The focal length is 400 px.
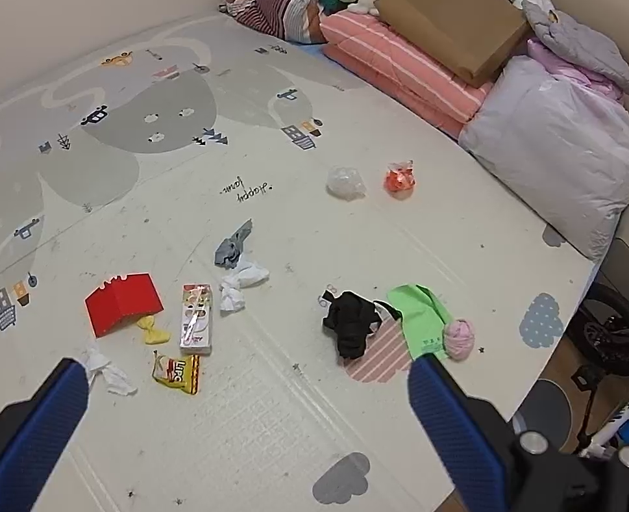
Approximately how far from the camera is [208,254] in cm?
77.2

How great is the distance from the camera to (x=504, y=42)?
0.868 m

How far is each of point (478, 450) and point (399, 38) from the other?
4.021ft

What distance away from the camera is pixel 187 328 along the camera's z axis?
0.644 m

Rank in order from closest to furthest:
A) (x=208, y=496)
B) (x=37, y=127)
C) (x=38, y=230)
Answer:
1. (x=208, y=496)
2. (x=38, y=230)
3. (x=37, y=127)

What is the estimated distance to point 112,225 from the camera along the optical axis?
0.775m

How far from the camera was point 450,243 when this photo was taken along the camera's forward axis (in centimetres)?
86.8

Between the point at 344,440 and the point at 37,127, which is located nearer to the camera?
the point at 344,440

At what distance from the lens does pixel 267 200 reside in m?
0.869

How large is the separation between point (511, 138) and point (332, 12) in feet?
2.540

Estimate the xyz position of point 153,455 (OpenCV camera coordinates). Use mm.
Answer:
(-247, 327, 546)

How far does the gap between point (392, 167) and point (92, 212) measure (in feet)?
2.293

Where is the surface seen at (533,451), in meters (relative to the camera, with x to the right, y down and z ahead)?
(0.055, 0.046, 0.078)

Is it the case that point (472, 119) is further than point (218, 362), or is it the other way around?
point (472, 119)

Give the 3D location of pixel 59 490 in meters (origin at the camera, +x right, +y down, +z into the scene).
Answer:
(-0.401, 0.397, 0.473)

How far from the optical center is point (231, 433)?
59.0 centimetres

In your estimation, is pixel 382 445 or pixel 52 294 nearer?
pixel 382 445

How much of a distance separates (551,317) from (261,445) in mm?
676

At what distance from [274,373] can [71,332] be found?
0.392 m

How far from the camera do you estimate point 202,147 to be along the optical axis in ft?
3.080

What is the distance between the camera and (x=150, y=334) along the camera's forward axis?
26.06 inches

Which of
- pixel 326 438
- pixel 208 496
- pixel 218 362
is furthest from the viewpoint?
pixel 218 362

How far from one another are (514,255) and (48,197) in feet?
3.735
